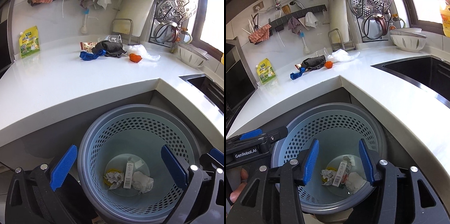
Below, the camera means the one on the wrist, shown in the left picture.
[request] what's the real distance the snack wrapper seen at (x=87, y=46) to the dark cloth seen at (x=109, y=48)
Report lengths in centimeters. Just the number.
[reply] 9.7
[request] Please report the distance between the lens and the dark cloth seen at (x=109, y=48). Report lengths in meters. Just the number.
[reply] 0.297
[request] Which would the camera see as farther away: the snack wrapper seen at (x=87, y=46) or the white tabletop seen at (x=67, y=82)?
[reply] snack wrapper
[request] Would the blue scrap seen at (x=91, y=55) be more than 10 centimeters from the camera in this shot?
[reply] Yes
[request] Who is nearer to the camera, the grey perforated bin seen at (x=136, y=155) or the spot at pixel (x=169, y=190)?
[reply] spot at pixel (x=169, y=190)
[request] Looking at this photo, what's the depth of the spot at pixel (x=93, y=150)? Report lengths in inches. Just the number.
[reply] 8.4
